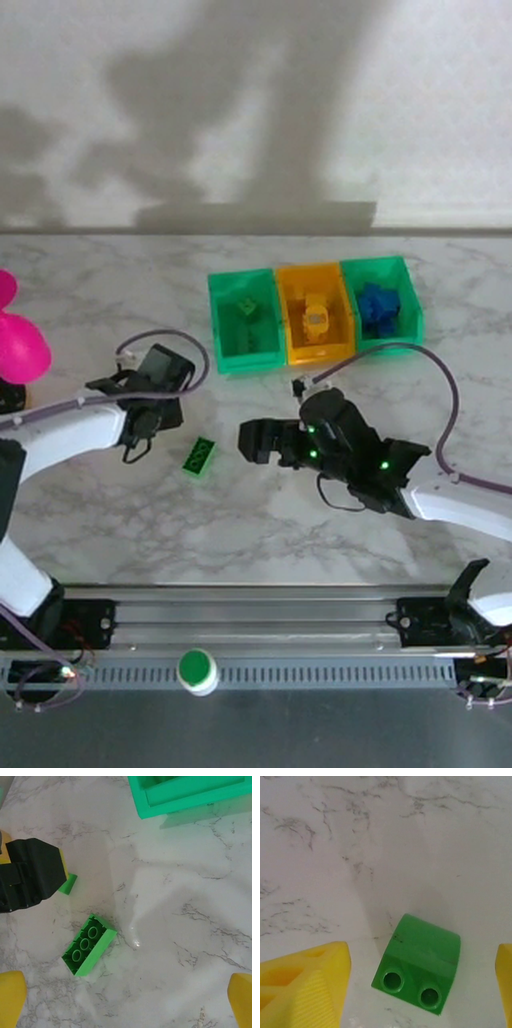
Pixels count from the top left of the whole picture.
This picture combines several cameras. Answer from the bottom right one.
Query: Do you know how wide the small green lego @ [418, 964] is? (in inches) Leave out the unit.
Result: 1.2
Query: Which lies at the greater depth: the small green lego @ [418, 964] or the counter @ [470, 827]?
Result: counter
